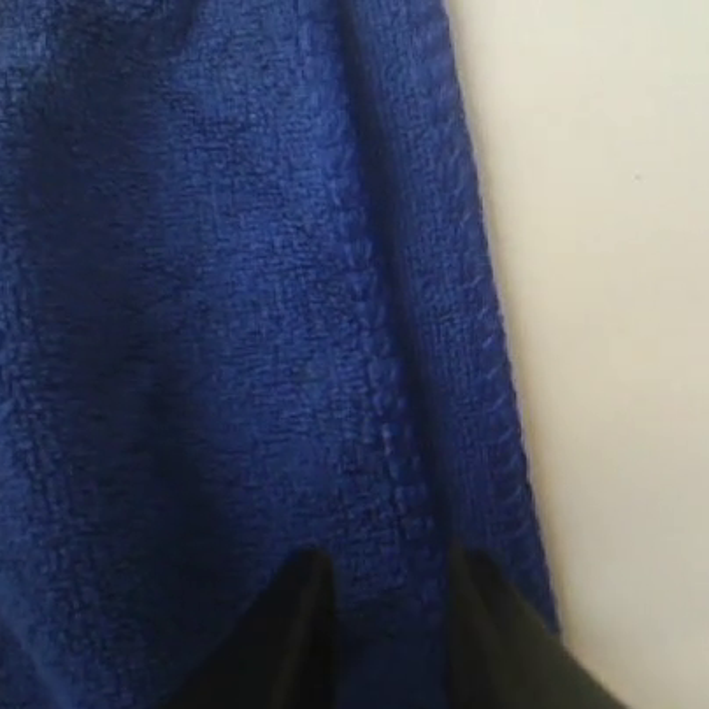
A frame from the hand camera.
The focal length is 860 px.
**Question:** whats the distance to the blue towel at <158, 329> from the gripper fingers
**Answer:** 5.6 centimeters.

